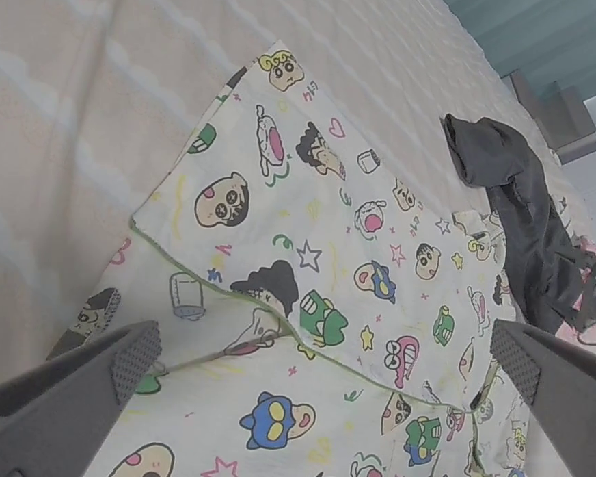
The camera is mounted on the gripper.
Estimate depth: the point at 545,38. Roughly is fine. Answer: Approximately 121 cm.
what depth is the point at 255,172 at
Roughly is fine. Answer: Approximately 27 cm.
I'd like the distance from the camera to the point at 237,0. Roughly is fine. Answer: Approximately 31 cm.
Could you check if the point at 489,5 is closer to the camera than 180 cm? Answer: Yes.
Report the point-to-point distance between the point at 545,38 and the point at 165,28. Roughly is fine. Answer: Approximately 173 cm.
